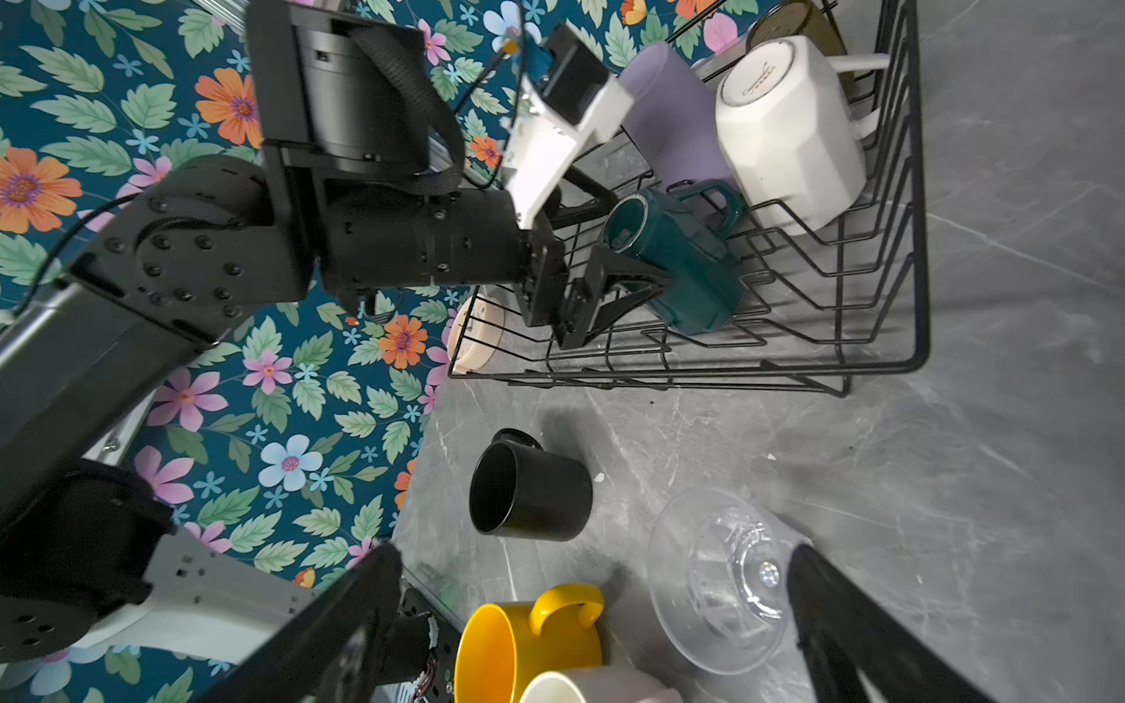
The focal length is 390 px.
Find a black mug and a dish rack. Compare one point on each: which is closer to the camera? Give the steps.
Black mug: at (529, 492), depth ≈ 35.4 cm
Dish rack: at (920, 243), depth ≈ 17.4 cm
Comparison: 17.4 < 35.4
Closer to the camera: dish rack
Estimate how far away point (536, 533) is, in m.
0.371
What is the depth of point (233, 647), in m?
0.308
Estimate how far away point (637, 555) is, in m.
0.348
